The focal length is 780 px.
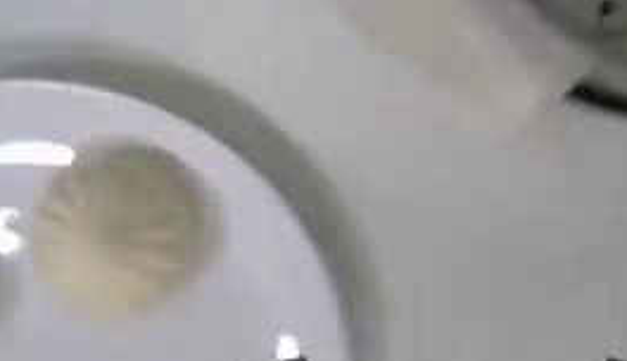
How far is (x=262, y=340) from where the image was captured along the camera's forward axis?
0.427m

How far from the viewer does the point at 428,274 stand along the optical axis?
44.0 centimetres

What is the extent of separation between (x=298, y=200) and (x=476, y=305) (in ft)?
0.393

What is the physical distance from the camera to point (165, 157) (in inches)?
16.02

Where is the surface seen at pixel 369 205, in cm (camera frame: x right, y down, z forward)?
(3.3, 1.4, 43.6)

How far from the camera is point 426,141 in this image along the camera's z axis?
0.438m

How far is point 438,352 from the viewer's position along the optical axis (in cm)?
44.2

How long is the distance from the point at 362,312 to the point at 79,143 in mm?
173

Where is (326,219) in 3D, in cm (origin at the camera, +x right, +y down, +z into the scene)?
(0.9, 2.2, 43.4)

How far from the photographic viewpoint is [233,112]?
0.428 meters

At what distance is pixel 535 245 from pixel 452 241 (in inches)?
2.02

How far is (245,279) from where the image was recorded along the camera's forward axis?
0.421 meters

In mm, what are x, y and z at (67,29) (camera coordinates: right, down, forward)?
(-123, -77, 419)

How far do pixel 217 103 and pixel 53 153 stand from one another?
85mm

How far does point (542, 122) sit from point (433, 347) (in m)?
0.146

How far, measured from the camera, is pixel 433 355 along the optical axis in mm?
442

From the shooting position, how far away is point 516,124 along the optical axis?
442 millimetres

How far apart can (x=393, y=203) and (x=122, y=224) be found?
0.472 ft
